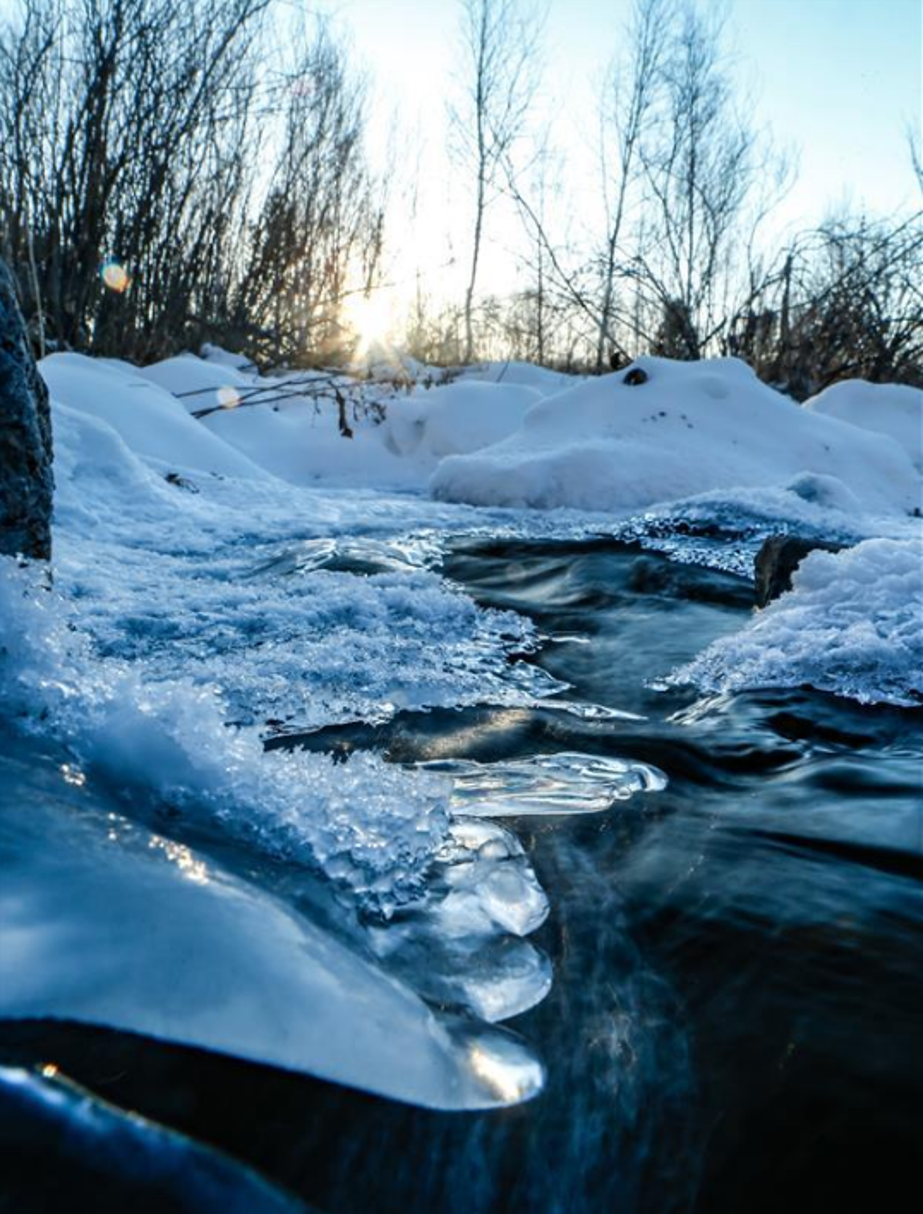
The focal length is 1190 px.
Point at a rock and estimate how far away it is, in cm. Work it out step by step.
Location: (783, 563)
Edges: (757, 585), (827, 540)
Size in pixels = √((827 - 757)² + (585 - 540)²) = 83 px
Physical size ≈ 13.0 cm
Distance from the camera = focal length · physical size / size in pixels = 1190 · 13.0 / 83 = 186.4 cm
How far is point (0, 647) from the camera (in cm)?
121.1
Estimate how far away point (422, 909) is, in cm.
108.9
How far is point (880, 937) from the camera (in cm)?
111.1
